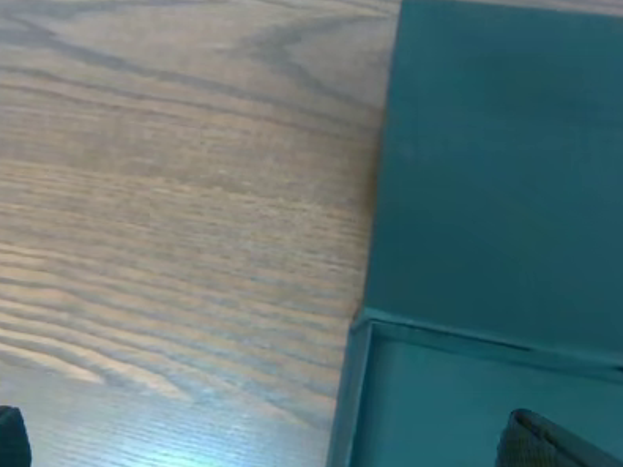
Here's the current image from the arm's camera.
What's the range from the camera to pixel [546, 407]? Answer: 12.4in
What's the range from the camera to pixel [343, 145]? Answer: 14.1in
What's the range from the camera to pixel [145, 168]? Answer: 14.0in
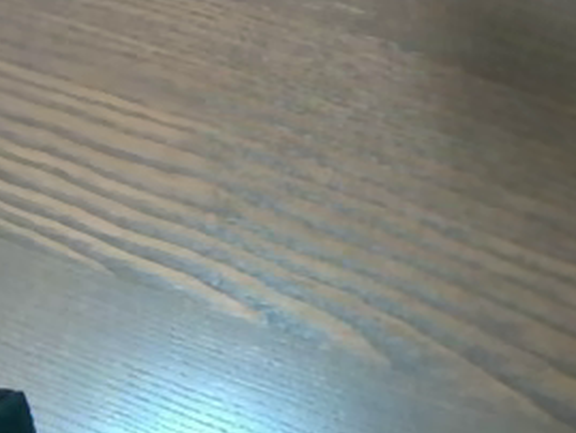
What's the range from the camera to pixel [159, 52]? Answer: 13.4in
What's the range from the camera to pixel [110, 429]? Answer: 12.9in
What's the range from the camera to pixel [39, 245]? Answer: 13.4in
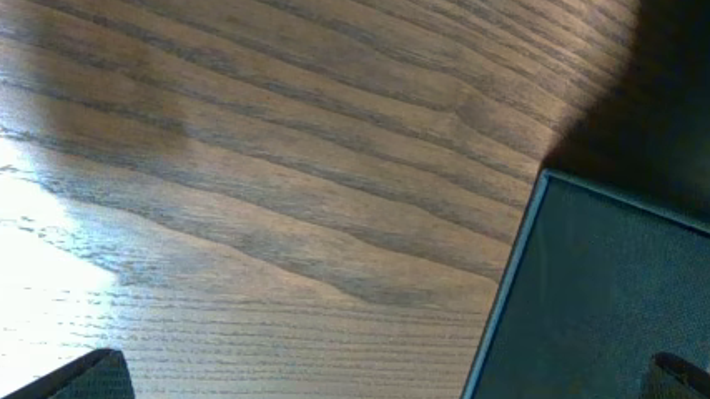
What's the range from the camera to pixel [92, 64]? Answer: 5.3in
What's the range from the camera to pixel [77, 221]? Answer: 5.7in
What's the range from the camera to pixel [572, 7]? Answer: 7.2in
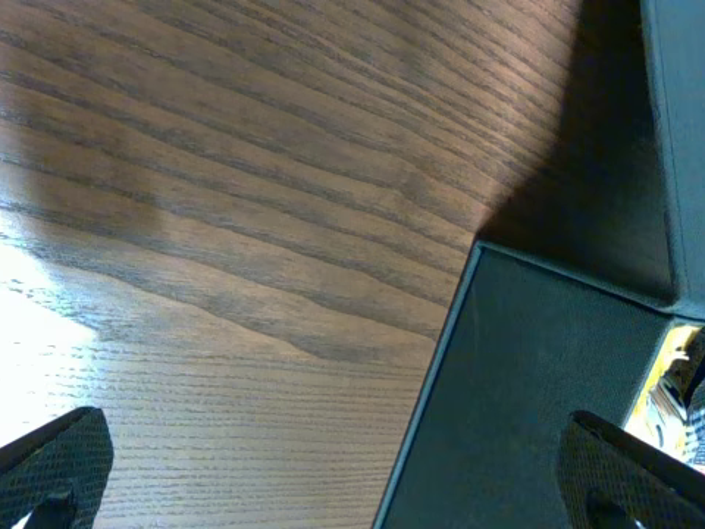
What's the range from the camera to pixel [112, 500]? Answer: 6.5in
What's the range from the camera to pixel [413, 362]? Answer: 8.3in
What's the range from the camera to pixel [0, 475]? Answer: 2.5in
